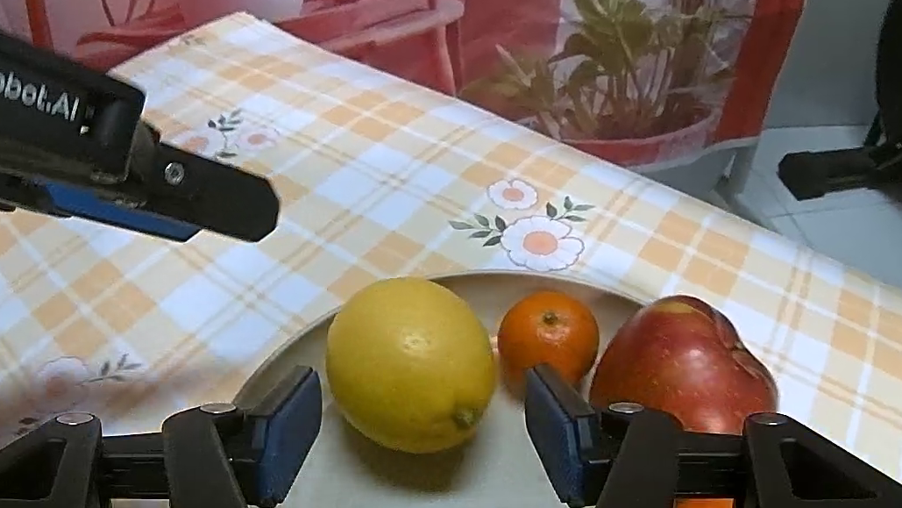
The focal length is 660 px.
Prompt: In image coordinates where x increases rightward, what sign, negative or positive, does the horizontal displacement from the apple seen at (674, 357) to the lemon have?
Response: Negative.

Prompt: Which way could the lemon slide in the image and risk hitting the apple, left or right?
Response: Right.

